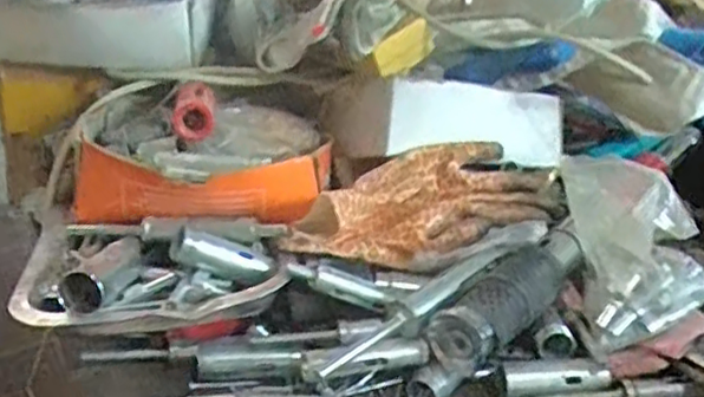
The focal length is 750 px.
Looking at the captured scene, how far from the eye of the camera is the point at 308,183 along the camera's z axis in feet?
1.845

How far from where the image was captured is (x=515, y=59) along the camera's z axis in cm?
61.2

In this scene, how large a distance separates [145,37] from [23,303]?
1.083 ft

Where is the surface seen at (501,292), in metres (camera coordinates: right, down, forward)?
(0.094, 0.059, 0.473)

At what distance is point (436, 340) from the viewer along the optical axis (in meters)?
0.465

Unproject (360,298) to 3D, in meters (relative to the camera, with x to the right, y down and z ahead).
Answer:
(0.006, 0.066, 0.498)

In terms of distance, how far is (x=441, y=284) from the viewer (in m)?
0.496

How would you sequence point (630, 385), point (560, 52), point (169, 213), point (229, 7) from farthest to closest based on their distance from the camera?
point (229, 7), point (560, 52), point (169, 213), point (630, 385)

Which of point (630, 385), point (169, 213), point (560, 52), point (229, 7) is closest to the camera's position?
point (630, 385)

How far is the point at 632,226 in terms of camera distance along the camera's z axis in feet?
1.744

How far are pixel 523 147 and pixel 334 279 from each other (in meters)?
0.247

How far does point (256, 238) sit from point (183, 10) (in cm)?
23.8

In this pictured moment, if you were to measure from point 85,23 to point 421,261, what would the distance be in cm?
34.9

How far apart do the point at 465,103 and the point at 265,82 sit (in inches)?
6.61

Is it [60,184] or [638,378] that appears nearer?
[638,378]

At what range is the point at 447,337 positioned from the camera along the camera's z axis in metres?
0.463

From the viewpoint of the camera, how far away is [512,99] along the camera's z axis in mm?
628

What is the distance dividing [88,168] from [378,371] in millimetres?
236

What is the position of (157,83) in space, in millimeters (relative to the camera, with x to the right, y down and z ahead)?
(-157, -93, 607)

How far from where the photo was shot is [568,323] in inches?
20.26

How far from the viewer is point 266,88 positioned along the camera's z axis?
634 mm

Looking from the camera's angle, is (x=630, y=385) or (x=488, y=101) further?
(x=488, y=101)

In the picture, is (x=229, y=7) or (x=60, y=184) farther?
(x=229, y=7)
